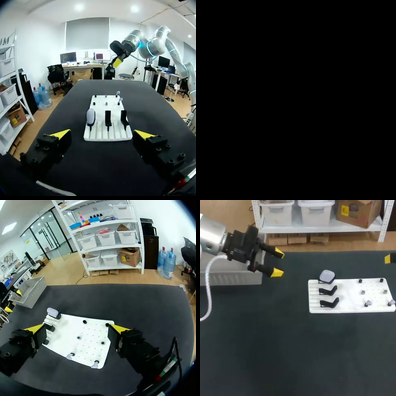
**Question:** Give an estimate of the distance between the box @ [32, 291] and the point at [110, 274]. I need it in feet. Just the number.
**Answer:** 5.0

**Question:** If I'm looking through this camera, how far away is the white board @ [85, 341] (feet)? Just the number.
**Answer:** 0.8

**Question:** Does the box @ [32, 291] lie beyond 1 foot of the camera? True or false?
**Answer:** True.

**Question:** Estimate the distance from the camera to the earbud case @ [52, 311]. I need it in feet. Just the number.
**Answer:** 1.0

**Question:** Camera-to-point at [135, 263] range (feet)? Just the number.
**Answer:** 4.4

**Question:** Depth of the earbuds @ [95, 364] from the viewer (feet)? Just the number.
**Answer:** 0.6

**Question:** camera to the point at [119, 311] distance pls
I need it in feet. Just the number.
**Answer:** 1.0

